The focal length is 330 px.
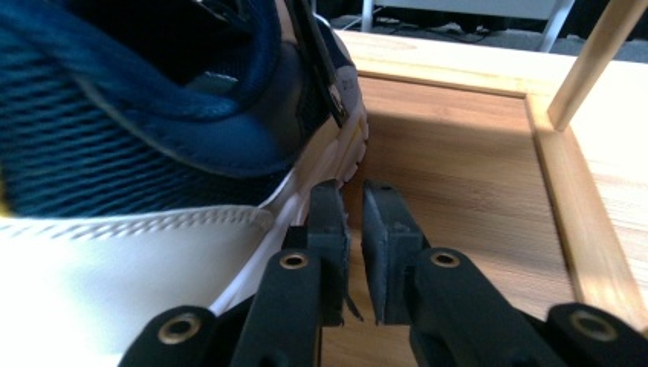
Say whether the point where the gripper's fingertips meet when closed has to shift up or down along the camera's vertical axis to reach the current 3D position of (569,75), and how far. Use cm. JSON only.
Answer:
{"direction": "up", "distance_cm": 6.3}

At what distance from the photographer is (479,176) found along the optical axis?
0.17 metres

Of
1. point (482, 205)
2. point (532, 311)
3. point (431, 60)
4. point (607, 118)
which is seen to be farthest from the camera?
point (431, 60)

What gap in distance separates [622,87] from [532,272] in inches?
7.34

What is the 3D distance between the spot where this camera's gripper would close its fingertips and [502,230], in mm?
77

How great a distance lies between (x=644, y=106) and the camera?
0.695 feet

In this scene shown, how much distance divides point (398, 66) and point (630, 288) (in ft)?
0.59

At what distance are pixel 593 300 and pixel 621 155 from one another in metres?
0.11

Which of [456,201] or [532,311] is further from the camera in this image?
[456,201]

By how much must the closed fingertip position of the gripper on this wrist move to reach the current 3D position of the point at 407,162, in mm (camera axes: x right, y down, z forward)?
(35, -17, 61)

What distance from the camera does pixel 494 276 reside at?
0.13 meters

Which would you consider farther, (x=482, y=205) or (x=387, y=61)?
(x=387, y=61)

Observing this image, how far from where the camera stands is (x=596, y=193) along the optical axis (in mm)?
155

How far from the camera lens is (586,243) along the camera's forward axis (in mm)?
135

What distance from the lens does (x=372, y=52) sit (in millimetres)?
262

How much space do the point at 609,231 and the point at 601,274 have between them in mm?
25

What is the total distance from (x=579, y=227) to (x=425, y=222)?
65 millimetres

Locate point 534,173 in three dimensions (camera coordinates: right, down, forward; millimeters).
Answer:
(107, -5, 168)

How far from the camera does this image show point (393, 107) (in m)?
0.21

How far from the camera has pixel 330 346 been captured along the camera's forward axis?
0.11 meters

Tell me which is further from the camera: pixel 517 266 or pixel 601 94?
pixel 601 94

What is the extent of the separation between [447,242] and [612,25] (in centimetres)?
11.7

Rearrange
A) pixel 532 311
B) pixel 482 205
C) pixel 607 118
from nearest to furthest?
pixel 532 311, pixel 482 205, pixel 607 118

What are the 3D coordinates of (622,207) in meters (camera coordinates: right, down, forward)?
(0.142, 0.011, 0.157)

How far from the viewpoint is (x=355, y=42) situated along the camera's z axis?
27.4cm

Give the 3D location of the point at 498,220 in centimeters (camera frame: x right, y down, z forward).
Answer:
(7.8, 1.7, 14.7)
